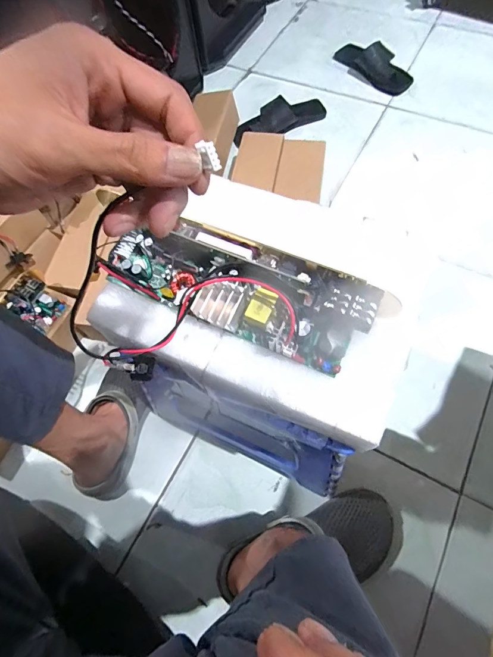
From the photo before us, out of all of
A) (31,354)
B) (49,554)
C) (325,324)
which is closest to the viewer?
(325,324)

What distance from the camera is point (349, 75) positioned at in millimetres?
953

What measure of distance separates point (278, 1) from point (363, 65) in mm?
444

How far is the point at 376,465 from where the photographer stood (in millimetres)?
574

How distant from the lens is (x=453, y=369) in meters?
0.607

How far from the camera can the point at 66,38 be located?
145 mm

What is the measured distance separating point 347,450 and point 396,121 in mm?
858

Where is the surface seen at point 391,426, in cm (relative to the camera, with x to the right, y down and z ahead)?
(23.0, 15.7, 57.4)

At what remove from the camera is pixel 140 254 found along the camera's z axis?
36.1 cm

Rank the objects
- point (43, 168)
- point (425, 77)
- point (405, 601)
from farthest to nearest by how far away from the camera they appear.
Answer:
point (425, 77), point (405, 601), point (43, 168)

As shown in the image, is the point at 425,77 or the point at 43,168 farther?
the point at 425,77

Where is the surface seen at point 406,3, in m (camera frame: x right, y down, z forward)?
(0.472, -0.956, 1.063)

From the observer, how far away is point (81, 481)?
0.535 meters

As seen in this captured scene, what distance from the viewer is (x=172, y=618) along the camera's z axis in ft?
1.586

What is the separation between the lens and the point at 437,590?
493 mm

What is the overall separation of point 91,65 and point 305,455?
39.3 cm

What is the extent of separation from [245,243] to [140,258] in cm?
12.0

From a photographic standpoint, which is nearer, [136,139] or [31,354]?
[136,139]

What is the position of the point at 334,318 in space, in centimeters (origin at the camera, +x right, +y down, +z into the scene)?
(7.1, -0.8, 28.9)

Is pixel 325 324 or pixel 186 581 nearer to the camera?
pixel 325 324

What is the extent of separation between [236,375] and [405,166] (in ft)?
2.370

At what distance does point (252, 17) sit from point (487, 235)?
35.15 inches

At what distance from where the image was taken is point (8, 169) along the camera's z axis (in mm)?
144
